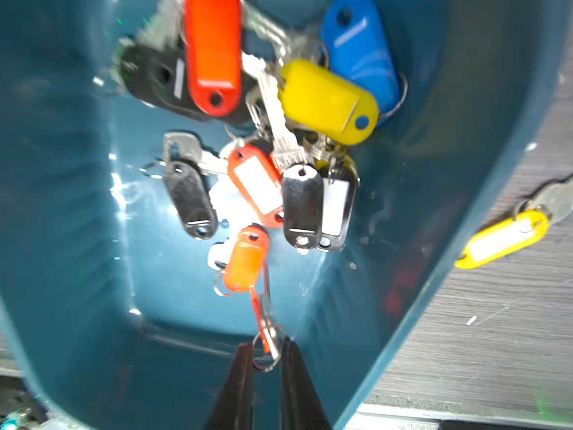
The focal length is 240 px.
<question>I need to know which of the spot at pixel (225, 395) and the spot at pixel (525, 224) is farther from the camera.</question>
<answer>The spot at pixel (525, 224)</answer>
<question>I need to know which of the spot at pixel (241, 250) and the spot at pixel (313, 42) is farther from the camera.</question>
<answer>The spot at pixel (241, 250)</answer>
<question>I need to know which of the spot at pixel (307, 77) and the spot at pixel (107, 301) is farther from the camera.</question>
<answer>The spot at pixel (107, 301)</answer>
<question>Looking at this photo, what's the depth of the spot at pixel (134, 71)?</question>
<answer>10.0cm</answer>
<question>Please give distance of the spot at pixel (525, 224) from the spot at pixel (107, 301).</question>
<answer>24.9cm</answer>
